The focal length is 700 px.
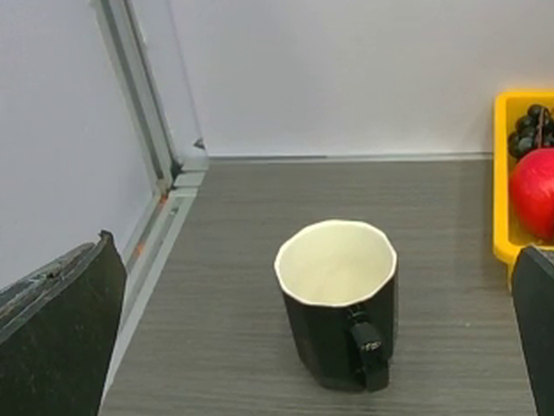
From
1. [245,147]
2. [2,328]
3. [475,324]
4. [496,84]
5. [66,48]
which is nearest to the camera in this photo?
[2,328]

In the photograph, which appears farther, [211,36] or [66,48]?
[211,36]

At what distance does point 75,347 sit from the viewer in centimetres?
12.5

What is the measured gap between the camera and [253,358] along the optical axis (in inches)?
22.07

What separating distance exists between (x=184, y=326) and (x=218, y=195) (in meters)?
0.18

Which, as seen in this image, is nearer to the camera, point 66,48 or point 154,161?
point 66,48

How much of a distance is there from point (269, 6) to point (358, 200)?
213 millimetres

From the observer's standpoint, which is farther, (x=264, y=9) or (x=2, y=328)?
(x=264, y=9)

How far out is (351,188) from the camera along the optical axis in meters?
0.71

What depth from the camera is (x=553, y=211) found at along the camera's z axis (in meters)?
0.56

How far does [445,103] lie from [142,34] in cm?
32.4

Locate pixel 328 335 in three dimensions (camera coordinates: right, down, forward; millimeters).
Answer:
(35, 84, 464)

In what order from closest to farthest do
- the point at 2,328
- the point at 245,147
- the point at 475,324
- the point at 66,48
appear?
the point at 2,328 < the point at 475,324 < the point at 66,48 < the point at 245,147

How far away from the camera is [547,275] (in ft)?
0.41

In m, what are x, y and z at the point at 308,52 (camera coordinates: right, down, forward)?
(0.033, -0.161, 0.711)

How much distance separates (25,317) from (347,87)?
0.65m

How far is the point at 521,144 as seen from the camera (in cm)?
64.9

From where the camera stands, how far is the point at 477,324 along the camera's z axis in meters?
0.55

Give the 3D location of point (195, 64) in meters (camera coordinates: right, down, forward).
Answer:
(-0.086, -0.153, 0.747)

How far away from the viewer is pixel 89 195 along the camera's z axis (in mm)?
686

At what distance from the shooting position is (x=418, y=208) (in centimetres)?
66.9

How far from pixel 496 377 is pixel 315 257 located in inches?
6.30
